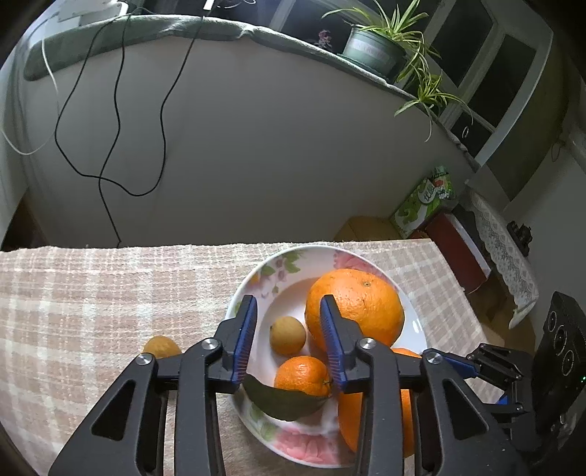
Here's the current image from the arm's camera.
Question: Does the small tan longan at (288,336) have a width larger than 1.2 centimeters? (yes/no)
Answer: yes

